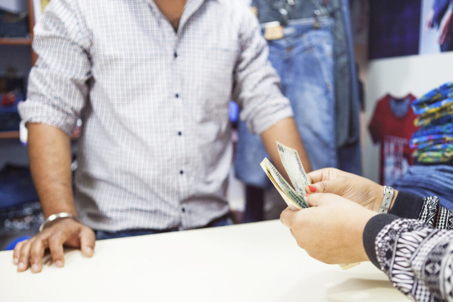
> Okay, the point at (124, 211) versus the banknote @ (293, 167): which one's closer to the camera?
banknote @ (293, 167)
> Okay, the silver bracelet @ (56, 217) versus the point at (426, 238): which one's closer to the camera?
point at (426, 238)
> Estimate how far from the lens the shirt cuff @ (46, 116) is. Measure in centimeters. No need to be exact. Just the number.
116
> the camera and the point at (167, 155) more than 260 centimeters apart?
No
